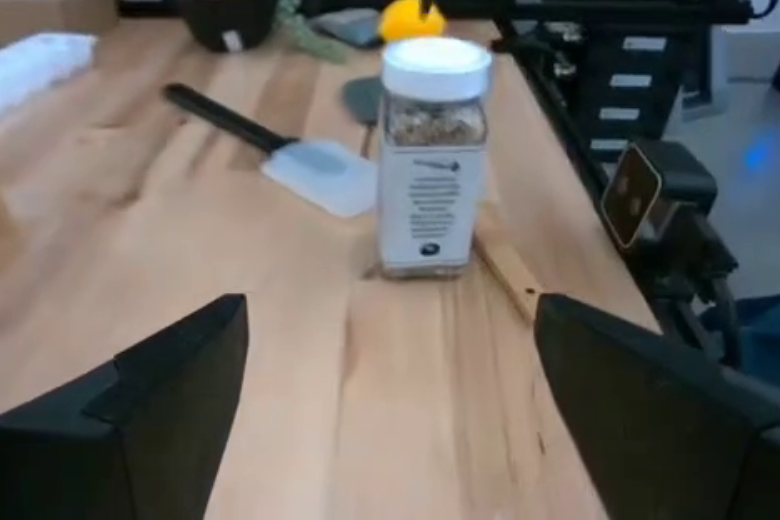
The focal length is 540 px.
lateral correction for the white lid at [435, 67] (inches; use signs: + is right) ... +1
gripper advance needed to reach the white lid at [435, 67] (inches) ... 5
